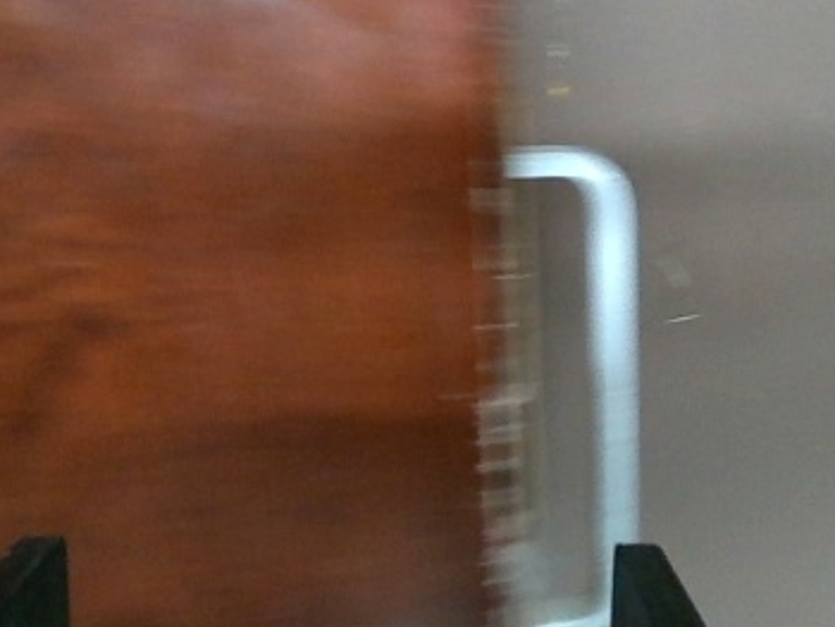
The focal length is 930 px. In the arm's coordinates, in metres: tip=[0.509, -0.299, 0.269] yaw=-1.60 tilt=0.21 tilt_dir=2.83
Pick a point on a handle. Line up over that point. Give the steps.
Handle: at (602, 184)
Going straight down, the gripper lands at: (375, 383)
Offset right in the image ≈ 0.087 m
Offset up in the image ≈ -0.002 m
Image right, in the arm's axes = (cos(yaw), sin(yaw)) = (cos(-1.60), sin(-1.60)) = (-0.029, -1.000)
Image up, in the arm's axes = (-sin(yaw), cos(yaw)) = (1.000, -0.029)
Move = offset right × image right + offset up × image up = 0.087 × (-0.029, -1.000) + (-0.002) × (1.000, -0.029) = (-0.005, -0.087) m
New position = tip + move = (0.509, -0.299) + (-0.005, -0.087) = (0.504, -0.386) m
Distance to move = √((-0.005)² + (-0.087)²) = 0.087 m
Lined up before moving (within 0.02 m)? 0.087 ≥ 0.02, so no
